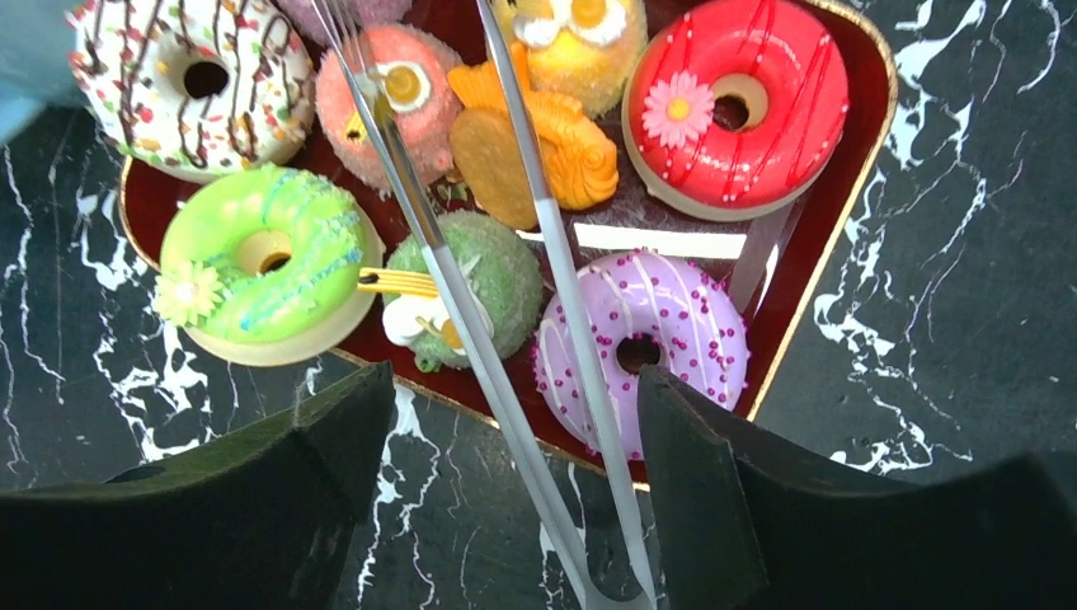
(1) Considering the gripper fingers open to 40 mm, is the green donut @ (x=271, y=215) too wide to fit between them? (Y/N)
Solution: Y.
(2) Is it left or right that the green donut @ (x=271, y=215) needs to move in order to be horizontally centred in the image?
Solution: Right.
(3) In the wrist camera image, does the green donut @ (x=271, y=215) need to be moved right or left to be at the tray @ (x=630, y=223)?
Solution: Right.
